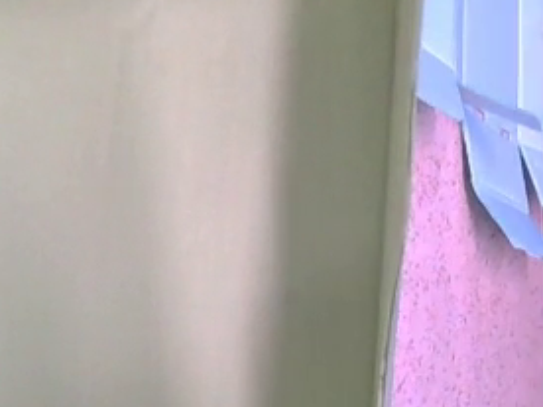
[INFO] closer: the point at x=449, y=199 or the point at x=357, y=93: the point at x=357, y=93
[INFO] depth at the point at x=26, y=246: 149 millimetres
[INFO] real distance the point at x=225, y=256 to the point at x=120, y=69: 41 millimetres
